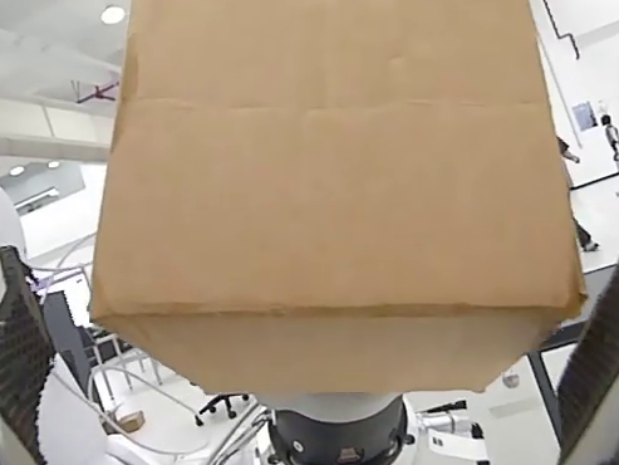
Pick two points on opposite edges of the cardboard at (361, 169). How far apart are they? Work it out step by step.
Real span ≈ 7.8 cm
Opposite edges: (108, 175), (561, 165)
Apparent span = √((561 - 108)² + (175 - 165)²) = 453 px
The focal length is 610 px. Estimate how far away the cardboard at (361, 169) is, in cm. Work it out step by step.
Depth = focal length · real span / apparent span = 610 · 7.8 / 453 = 10.5 cm
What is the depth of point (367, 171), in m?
0.104
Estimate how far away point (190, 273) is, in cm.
9.6
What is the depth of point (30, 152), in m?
6.421
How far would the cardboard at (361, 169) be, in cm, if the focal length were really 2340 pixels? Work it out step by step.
Depth = focal length · real span / apparent span = 2340 · 7.8 / 453 = 40.3 cm
